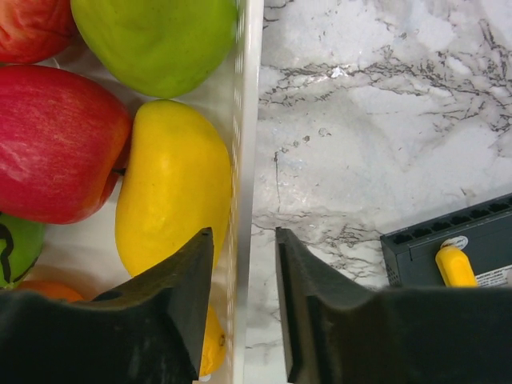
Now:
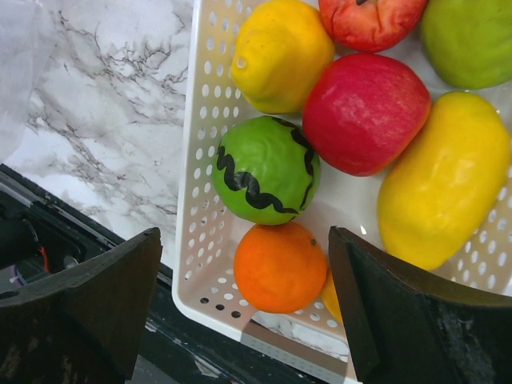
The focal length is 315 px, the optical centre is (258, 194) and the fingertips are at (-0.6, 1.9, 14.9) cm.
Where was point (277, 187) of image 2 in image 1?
out of view
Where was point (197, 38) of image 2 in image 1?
out of view
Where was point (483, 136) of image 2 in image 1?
[186, 154]
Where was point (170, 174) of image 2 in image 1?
out of view
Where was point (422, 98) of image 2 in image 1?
[97, 123]
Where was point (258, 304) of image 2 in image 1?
out of view
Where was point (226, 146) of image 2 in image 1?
out of view
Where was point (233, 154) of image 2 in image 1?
out of view
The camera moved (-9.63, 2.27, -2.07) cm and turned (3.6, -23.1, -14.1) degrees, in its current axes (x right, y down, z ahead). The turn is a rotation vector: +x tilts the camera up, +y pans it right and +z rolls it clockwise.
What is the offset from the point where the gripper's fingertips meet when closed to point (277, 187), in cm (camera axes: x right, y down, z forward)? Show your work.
Match in image 1: out of view, so can't triangulate
Depth ≈ 20.3 cm
Right of the camera = (x − centre x) × depth / focal length = (277 − 258) × 20.3 / 315 = 1.2 cm
Down from the camera = (y − centre y) × depth / focal length = (187 − 194) × 20.3 / 315 = -0.5 cm
Offset = (right, down, depth) − fingertips = (1.2, -0.5, 20.3) − (-0.6, 1.9, 14.9) = (1.8, -2.4, 5.4) cm
Would closing now pinch that exact spot? no
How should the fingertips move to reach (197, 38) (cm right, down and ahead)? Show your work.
Match in image 1: out of view, so can't triangulate
Depth ≈ 19.1 cm
Right of the camera = (x − centre x) × depth / focal length = (197 − 258) × 19.1 / 315 = -3.7 cm
Down from the camera = (y − centre y) × depth / focal length = (38 − 194) × 19.1 / 315 = -9.5 cm
Offset = (right, down, depth) − fingertips = (-3.7, -9.5, 19.1) − (-0.6, 1.9, 14.9) = (-3.1, -11.4, 4.2) cm
Would closing now pinch that exact spot? no
